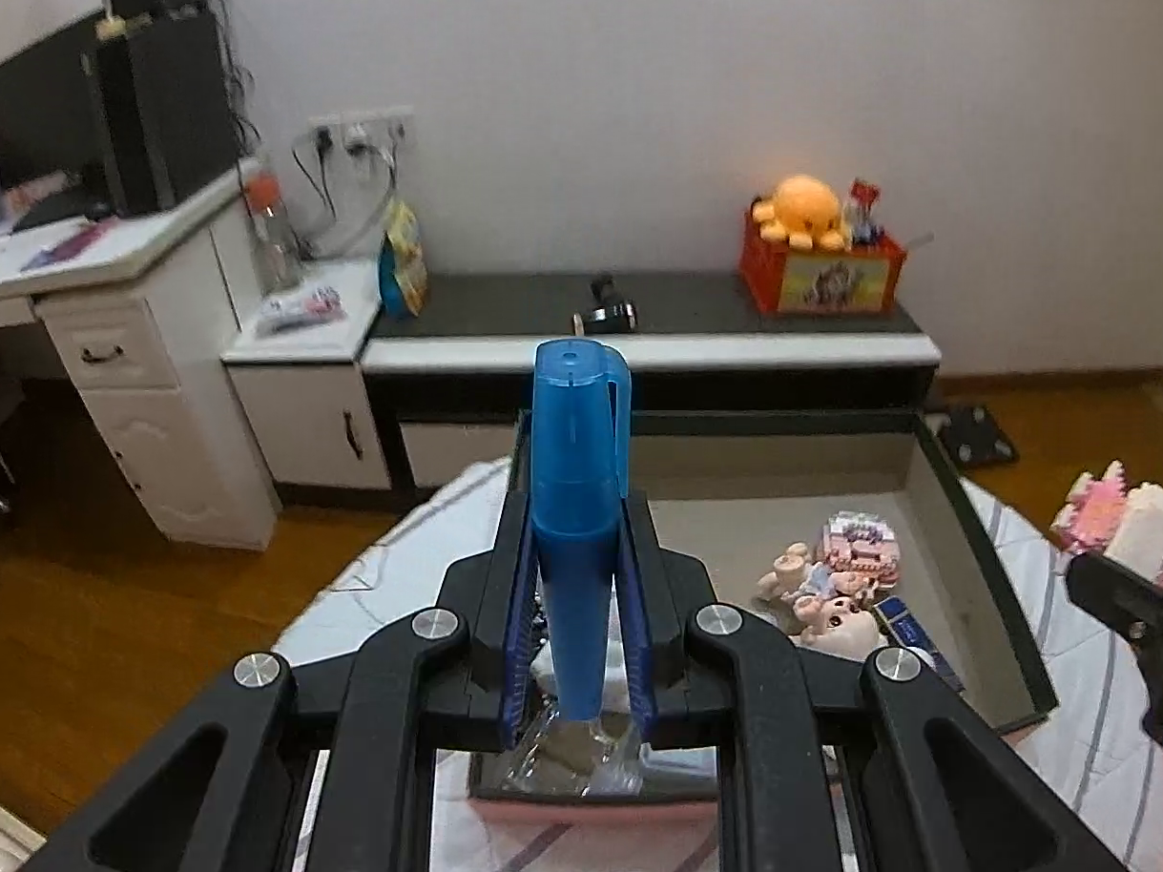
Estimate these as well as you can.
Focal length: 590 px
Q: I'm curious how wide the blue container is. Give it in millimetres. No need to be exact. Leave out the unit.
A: 15
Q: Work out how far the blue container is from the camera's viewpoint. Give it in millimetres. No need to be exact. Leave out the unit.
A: 94
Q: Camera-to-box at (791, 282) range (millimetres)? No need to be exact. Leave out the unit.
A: 1141
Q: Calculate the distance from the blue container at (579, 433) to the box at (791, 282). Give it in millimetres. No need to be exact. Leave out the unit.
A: 1154
